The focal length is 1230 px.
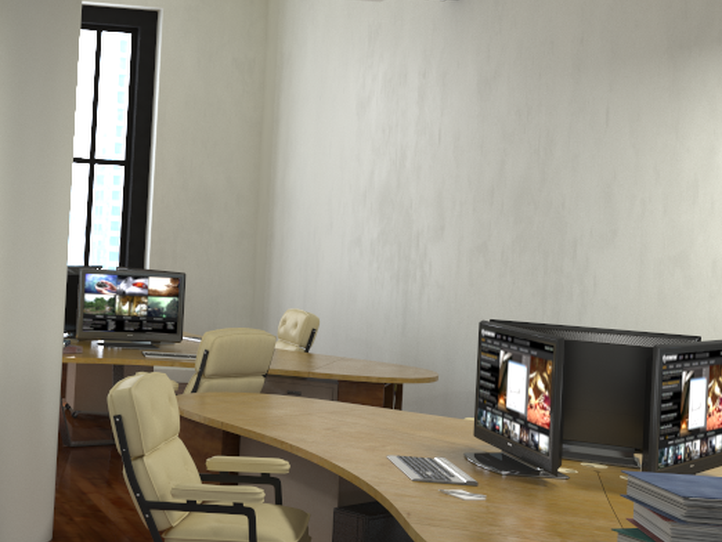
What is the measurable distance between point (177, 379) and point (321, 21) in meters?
3.99

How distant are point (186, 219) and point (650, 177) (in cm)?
627

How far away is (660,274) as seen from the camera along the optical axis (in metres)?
7.72

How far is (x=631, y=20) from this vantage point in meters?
8.00

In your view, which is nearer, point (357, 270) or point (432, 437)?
point (432, 437)

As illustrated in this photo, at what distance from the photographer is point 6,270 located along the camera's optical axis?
231 inches

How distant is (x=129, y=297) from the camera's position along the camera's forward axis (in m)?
8.84

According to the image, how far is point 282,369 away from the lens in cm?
827

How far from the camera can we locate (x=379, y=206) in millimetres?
10845

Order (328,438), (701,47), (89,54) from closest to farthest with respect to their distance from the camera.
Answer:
(328,438), (701,47), (89,54)

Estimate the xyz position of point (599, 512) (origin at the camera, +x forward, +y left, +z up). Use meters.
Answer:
(4.61, -0.75, -0.80)

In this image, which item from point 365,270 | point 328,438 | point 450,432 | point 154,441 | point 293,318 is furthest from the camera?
point 365,270

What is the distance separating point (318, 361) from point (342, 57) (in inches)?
145

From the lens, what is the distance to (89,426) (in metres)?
9.71

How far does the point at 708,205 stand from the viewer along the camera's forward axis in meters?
7.39

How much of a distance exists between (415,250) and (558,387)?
5337mm

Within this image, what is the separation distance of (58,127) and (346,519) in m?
2.27

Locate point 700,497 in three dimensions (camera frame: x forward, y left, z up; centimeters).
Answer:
(378, -87, -60)

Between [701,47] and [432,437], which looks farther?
[701,47]

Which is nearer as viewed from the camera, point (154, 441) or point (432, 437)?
point (154, 441)

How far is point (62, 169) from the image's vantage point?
6.00 meters

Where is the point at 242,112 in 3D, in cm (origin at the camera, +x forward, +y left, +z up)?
(1331, 121, 168)

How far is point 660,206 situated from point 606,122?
0.72 metres
